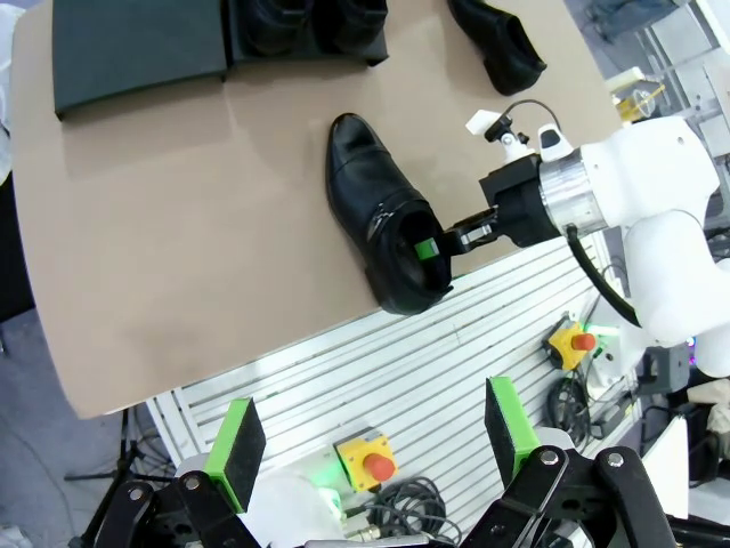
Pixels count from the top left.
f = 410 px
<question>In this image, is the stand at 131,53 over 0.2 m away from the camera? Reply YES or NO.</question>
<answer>YES.</answer>
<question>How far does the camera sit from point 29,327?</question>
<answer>103.6 cm.</answer>
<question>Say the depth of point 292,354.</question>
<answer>63.0 cm.</answer>
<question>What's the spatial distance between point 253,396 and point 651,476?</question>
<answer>101.4 cm.</answer>
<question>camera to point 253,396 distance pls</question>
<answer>59.9 cm.</answer>
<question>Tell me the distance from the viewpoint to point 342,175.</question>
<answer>49.8 cm.</answer>
